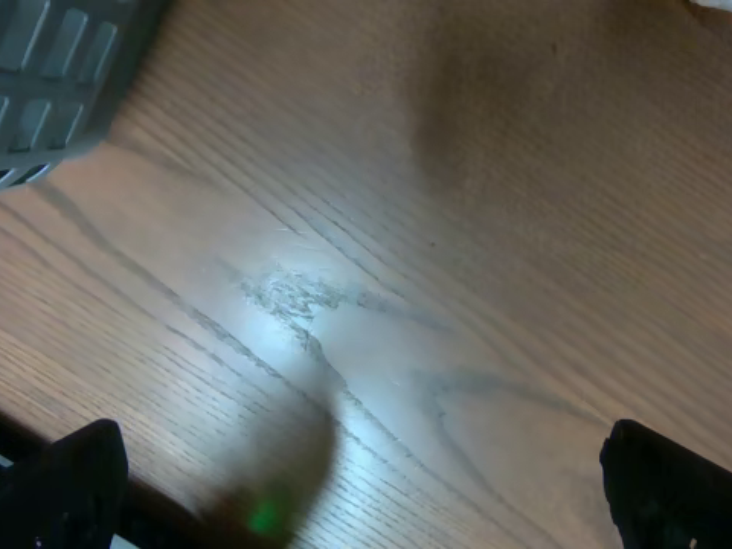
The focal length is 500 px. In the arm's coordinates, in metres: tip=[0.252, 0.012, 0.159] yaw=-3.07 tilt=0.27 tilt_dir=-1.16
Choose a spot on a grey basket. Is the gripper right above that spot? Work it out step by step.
Grey basket: pixel (0, 73)
Where the gripper would land: (386, 277)
Offset right in the image ≈ -0.122 m
Offset up in the image ≈ 0.083 m
Image right, in the arm's axes = (cos(yaw), sin(yaw)) = (cos(-3.07), sin(-3.07)) = (-0.997, -0.072)
Image up, in the arm's axes = (-sin(yaw), cos(yaw)) = (0.072, -0.997)
Move = offset right · image right + offset up · image up = -0.122 · (-0.997, -0.072) + 0.083 · (0.072, -0.997) = (0.128, -0.074) m
Target = tip + move = (0.252, 0.012) + (0.128, -0.074) = (0.380, -0.062) m
Distance to move = √(0.128² + (-0.074)²) = 0.148 m
Lined up (within 0.02 m)? 0.148 ≥ 0.02, so no
